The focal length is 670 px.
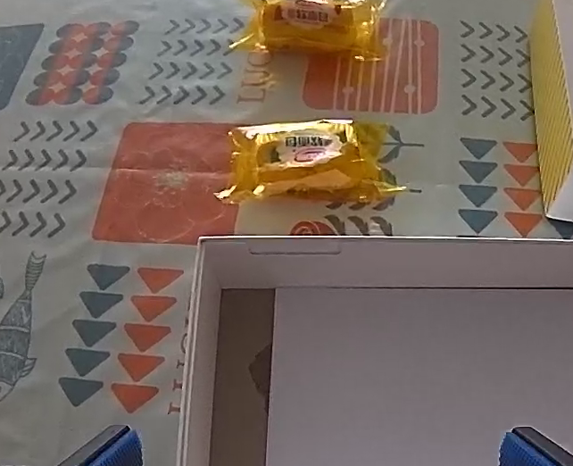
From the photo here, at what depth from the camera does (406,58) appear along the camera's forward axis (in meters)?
0.501

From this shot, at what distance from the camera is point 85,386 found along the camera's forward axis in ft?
1.296

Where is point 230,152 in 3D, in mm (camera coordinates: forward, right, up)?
(470, -40, 58)

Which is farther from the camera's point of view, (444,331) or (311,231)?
(311,231)

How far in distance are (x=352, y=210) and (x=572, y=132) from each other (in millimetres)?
153

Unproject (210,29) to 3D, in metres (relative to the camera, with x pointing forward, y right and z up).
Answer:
(0.531, -0.064, 0.169)

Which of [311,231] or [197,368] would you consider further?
[311,231]

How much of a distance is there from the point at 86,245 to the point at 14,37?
0.798 ft

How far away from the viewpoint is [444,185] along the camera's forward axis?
17.53 inches

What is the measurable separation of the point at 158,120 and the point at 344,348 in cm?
22.5

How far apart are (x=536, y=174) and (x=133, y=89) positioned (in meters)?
0.310

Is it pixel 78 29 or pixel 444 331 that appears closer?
pixel 444 331

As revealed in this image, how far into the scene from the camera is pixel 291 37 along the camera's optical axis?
0.486 meters

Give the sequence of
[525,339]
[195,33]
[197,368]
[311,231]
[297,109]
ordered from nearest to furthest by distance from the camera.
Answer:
1. [197,368]
2. [525,339]
3. [311,231]
4. [297,109]
5. [195,33]

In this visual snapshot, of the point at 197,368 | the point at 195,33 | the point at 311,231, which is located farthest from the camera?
the point at 195,33

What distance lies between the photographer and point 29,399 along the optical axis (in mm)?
393

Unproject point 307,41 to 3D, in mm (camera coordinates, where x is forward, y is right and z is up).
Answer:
(487, 15, 145)

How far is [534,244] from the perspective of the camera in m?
0.346

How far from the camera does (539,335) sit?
0.378 m

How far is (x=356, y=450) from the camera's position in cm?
35.7

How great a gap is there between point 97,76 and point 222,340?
255 mm

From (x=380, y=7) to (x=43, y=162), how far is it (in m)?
0.287

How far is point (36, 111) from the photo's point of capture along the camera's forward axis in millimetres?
505
